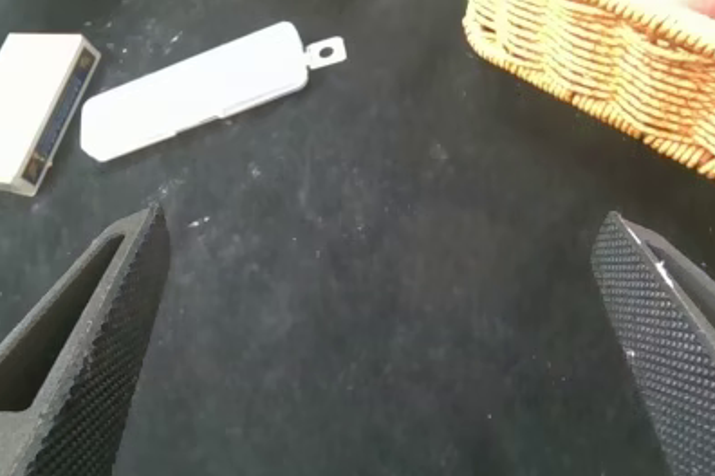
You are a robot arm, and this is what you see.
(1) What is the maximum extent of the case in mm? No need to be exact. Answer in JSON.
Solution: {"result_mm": 146}
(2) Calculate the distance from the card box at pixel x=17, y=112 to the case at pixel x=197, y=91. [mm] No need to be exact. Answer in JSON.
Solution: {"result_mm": 113}
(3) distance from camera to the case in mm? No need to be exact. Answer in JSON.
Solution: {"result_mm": 301}
